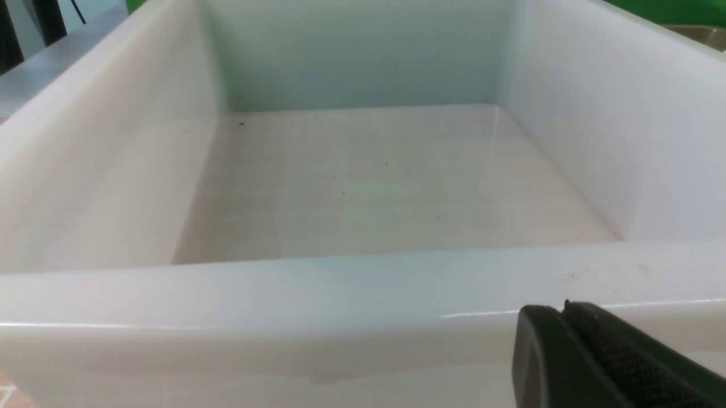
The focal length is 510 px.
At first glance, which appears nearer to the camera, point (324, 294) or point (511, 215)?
point (324, 294)

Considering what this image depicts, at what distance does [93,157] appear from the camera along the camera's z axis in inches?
10.56

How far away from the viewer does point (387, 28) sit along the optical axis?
54.3cm

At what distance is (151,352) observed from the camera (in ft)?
0.441

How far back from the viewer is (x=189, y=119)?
0.445 m

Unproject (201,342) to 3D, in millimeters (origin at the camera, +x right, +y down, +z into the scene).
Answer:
(-42, 34, 133)

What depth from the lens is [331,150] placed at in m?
0.511

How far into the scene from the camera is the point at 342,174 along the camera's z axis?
47.1 cm

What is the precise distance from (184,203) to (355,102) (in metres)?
0.252

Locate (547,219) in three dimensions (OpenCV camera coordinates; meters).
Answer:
(0.147, 0.007, 0.414)

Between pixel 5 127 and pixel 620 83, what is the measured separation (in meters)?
0.383

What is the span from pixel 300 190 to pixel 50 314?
0.319m

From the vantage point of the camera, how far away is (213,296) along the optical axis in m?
0.138

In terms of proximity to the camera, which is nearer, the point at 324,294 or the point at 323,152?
the point at 324,294

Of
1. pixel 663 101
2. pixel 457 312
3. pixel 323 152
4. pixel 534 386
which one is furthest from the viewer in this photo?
pixel 323 152

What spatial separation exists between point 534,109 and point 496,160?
7.3 cm

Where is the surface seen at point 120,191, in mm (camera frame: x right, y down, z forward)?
(-141, -11, 296)

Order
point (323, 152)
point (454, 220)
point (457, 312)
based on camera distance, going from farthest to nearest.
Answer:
point (323, 152), point (454, 220), point (457, 312)

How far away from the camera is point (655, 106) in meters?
0.344

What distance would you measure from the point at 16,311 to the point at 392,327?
9.8 cm

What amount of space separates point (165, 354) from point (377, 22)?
472 millimetres

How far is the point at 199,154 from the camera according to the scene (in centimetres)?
47.2

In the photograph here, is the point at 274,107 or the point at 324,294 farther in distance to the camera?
the point at 274,107
